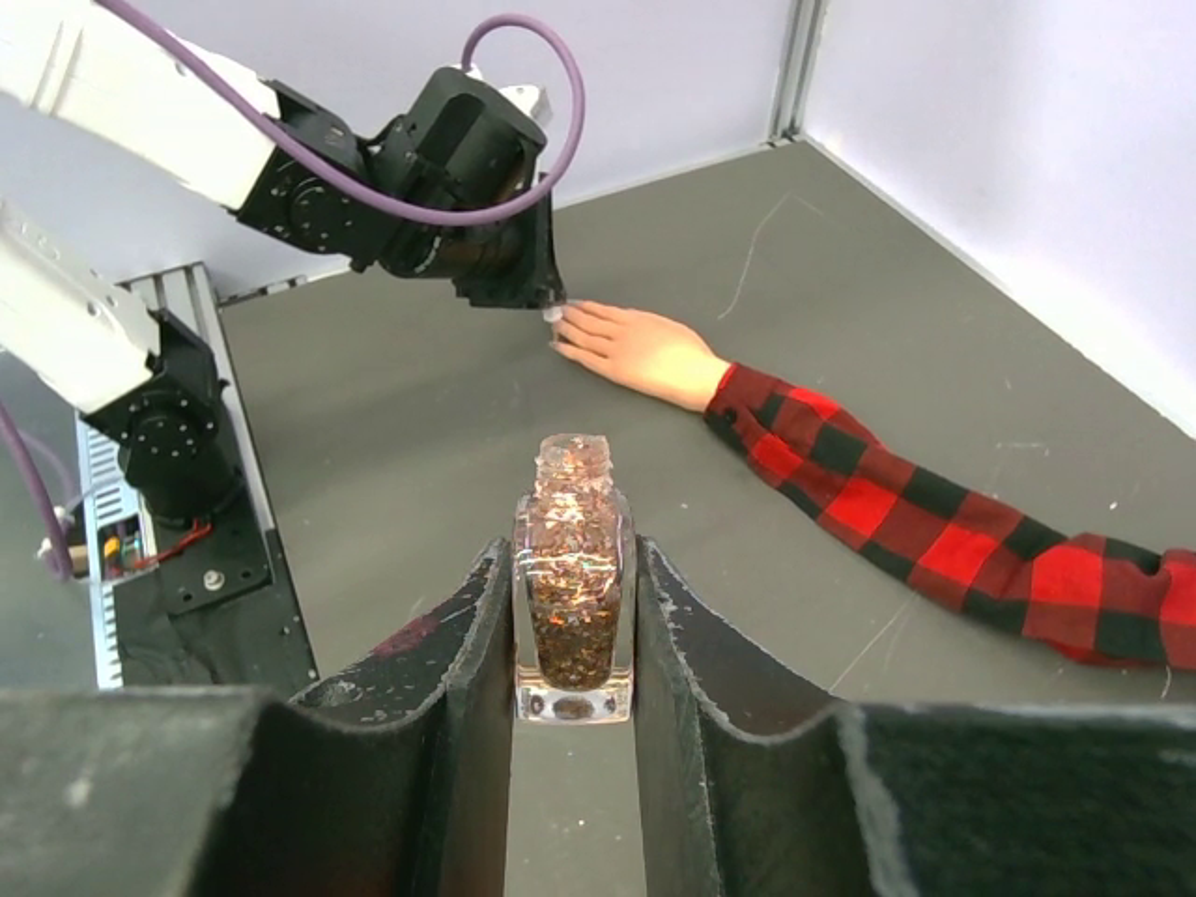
Would you mind estimating how wide the glitter polish bottle is? (in cm)
1.9
What is the real-world size of the glitter polish bottle at its longest? (in cm)
5.0
How far does the plaid sleeve lie from the point of view of this shot? (in cm)
44.9
